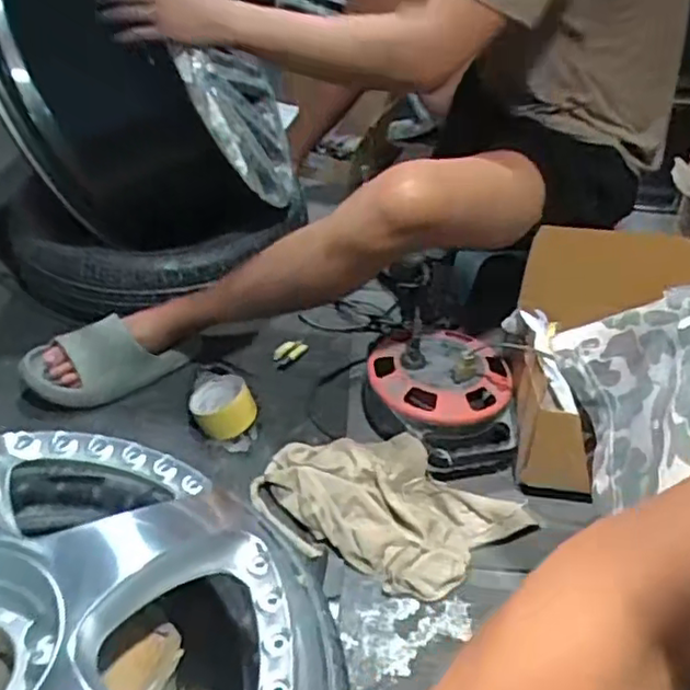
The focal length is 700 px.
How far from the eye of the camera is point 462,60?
1.039m

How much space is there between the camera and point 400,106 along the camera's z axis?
5.915 feet

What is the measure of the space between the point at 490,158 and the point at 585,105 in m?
0.213

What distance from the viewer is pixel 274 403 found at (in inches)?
41.08

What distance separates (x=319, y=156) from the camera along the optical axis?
1.724 metres

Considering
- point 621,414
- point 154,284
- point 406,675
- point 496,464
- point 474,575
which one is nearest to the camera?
point 621,414

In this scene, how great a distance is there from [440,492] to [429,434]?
0.082 m

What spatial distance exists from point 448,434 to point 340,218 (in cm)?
32.4

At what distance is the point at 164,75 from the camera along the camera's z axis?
3.143 feet

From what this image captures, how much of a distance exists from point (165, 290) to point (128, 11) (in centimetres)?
41.6

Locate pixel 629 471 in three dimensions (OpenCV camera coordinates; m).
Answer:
(0.212, 0.094, 0.520)

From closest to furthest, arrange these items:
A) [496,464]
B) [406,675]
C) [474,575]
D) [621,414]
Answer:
[621,414]
[406,675]
[474,575]
[496,464]

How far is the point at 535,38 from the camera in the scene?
3.010ft

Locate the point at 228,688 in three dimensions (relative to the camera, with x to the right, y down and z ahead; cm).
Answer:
(-11.5, 34.0, 69.2)

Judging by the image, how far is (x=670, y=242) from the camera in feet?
3.184

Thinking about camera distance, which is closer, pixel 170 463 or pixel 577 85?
pixel 170 463

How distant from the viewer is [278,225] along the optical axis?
3.953 feet

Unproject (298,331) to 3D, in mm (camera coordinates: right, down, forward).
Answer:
(-80, -24, 1205)

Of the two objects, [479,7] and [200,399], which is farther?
[200,399]

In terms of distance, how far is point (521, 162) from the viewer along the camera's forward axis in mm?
944

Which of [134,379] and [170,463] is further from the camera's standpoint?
[134,379]

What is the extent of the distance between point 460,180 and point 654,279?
381 millimetres

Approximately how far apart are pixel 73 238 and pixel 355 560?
671mm
